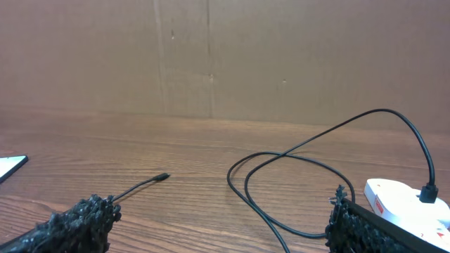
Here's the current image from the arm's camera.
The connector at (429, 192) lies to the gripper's right.
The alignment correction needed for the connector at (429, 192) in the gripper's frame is 0.237m right and 0.108m down.
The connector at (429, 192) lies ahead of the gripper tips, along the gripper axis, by 0.135m.
